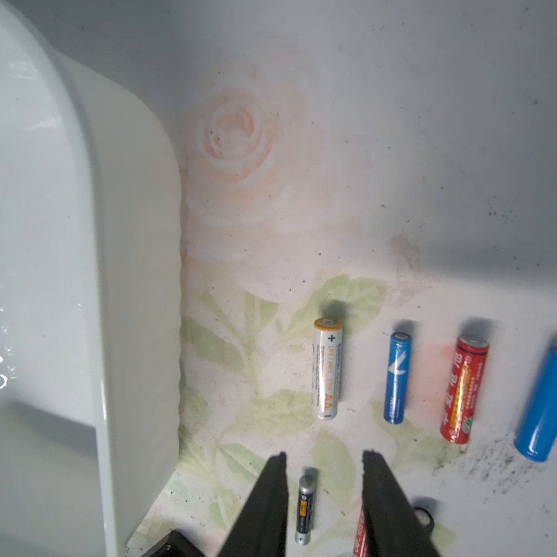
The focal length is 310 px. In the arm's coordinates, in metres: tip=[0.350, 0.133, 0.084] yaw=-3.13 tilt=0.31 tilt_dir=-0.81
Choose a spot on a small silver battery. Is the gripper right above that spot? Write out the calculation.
Small silver battery: at (306, 509)
Going straight down, the gripper lands at: (345, 363)
Error right in the picture ≈ -0.022 m
Error up in the picture ≈ -0.092 m
Picture right, in the arm's axes = (cos(yaw), sin(yaw)) = (cos(-3.13), sin(-3.13)) = (-1.000, -0.012)
Picture up, in the arm's axes = (-sin(yaw), cos(yaw)) = (0.012, -1.000)
Move = error right × picture right + error up × picture up = -0.022 × (-1.000, -0.012) + (-0.092) × (0.012, -1.000) = (0.021, 0.092) m
Target = tip + move = (0.350, 0.133) + (0.021, 0.092) = (0.371, 0.225) m
Distance to move = √(0.021² + 0.092²) = 0.094 m
Lined up (within 0.02 m)? 0.094 ≥ 0.02, so no
